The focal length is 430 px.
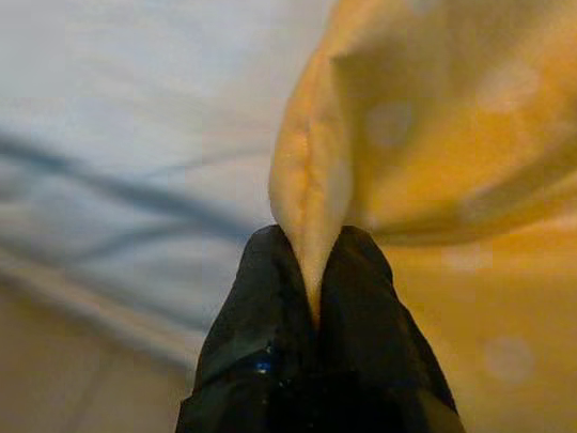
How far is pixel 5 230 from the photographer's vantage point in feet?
0.74

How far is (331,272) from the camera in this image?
0.07 meters

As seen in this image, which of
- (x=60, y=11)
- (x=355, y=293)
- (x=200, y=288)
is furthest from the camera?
(x=60, y=11)

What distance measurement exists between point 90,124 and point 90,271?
2.87 inches

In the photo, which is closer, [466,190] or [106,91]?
[466,190]

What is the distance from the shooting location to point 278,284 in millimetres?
66

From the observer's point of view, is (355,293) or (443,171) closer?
(355,293)

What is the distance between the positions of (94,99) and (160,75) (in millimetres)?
33

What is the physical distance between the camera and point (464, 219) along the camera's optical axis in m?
0.10

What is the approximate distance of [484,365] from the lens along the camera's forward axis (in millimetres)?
102

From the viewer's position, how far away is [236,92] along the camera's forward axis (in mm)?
192

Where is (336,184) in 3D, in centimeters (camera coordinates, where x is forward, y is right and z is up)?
(7.7, 0.8, 0.6)

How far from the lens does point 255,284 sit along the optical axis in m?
0.07

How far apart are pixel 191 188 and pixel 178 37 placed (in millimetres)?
85

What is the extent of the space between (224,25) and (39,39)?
3.92 inches

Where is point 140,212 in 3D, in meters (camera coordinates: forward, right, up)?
(0.184, -0.064, 0.002)

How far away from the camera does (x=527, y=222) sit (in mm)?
108

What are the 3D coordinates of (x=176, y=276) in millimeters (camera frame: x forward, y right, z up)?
(191, -49, -27)

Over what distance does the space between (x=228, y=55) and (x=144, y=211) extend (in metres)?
0.08

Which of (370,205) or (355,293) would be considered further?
(370,205)

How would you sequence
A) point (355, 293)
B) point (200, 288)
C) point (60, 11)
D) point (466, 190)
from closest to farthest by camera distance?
point (355, 293) < point (466, 190) < point (200, 288) < point (60, 11)

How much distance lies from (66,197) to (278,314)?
169 millimetres

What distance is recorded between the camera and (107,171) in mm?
186
